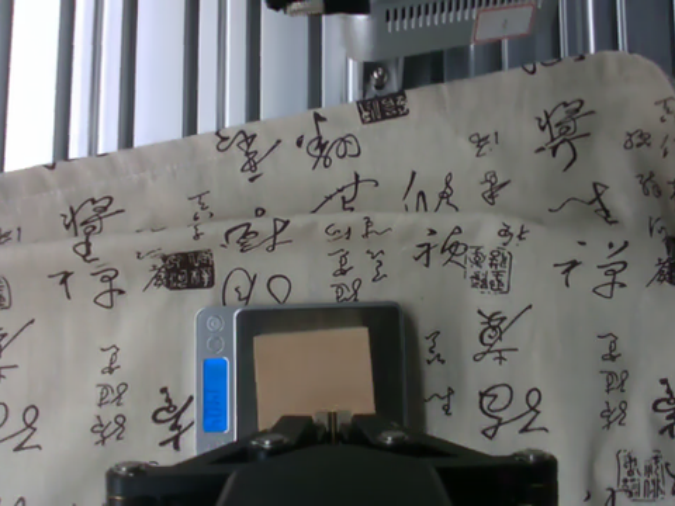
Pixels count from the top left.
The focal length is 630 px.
Q: The spot at pixel column 272, row 343 or the spot at pixel column 395, row 404, which one's closer? Answer in JSON.
A: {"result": "spot at pixel column 272, row 343"}
Q: What's the camera depth reading for the spot at pixel column 331, row 308? In centimeters, please. Answer in JSON.
A: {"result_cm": 37.6}
Q: please estimate depth for the spot at pixel column 227, row 159
In centimeters, please. Answer in JSON.
A: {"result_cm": 39.0}
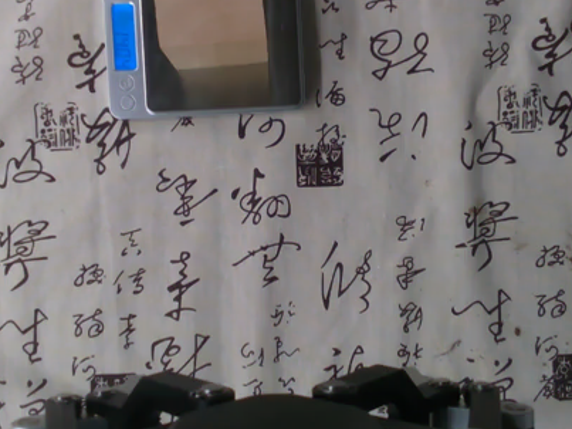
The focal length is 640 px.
Q: What's the camera depth reading for the spot at pixel column 101, row 233? In centimeters, please. Answer in JSON.
A: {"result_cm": 41.3}
Q: please estimate depth for the spot at pixel column 163, row 87
In centimeters, please. Answer in JSON.
A: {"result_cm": 39.8}
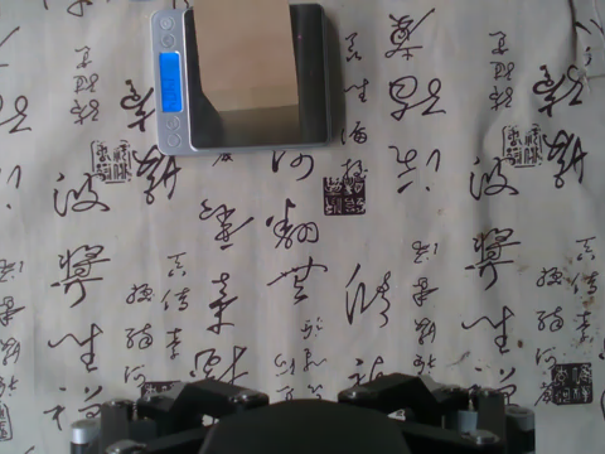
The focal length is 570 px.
Q: What's the camera depth reading for the spot at pixel column 304, row 309? In centimeters, please. Answer in JSON.
A: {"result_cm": 41.6}
Q: please estimate depth for the spot at pixel column 256, row 202
In centimeters, please. Answer in JSON.
A: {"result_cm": 41.4}
